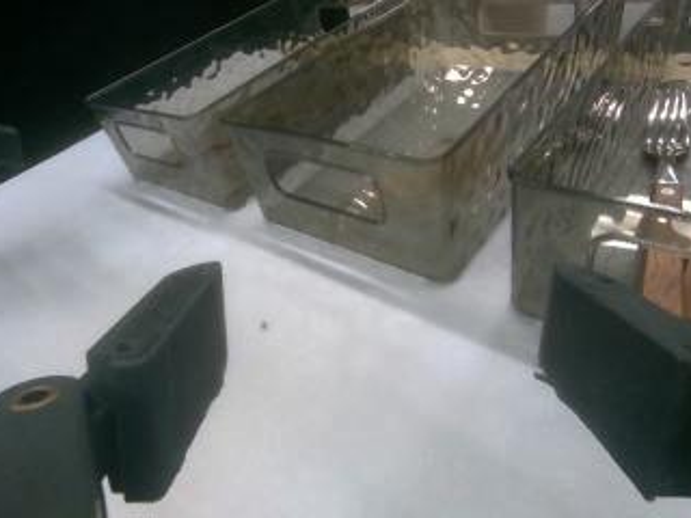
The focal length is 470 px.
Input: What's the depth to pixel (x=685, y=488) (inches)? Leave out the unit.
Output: 2.7
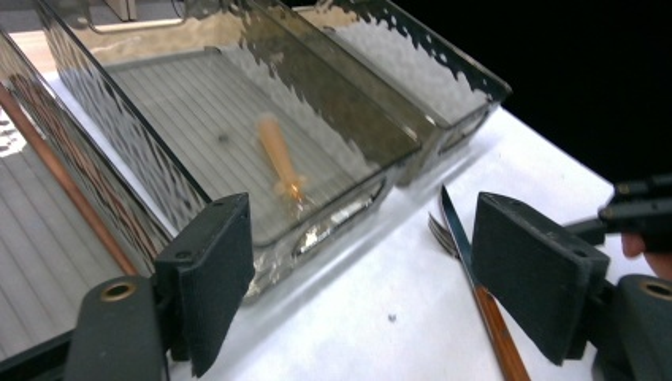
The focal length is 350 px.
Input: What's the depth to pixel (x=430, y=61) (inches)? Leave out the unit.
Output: 16.1
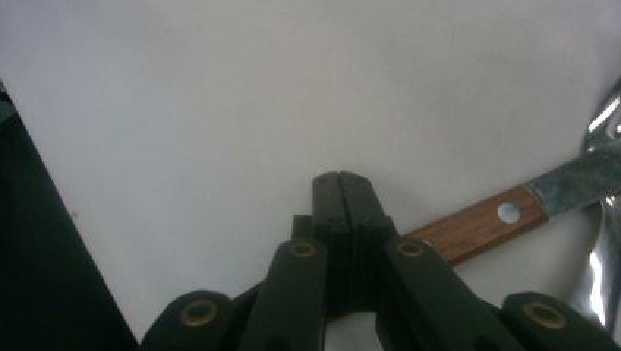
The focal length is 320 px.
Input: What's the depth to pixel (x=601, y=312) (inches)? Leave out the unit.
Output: 3.6
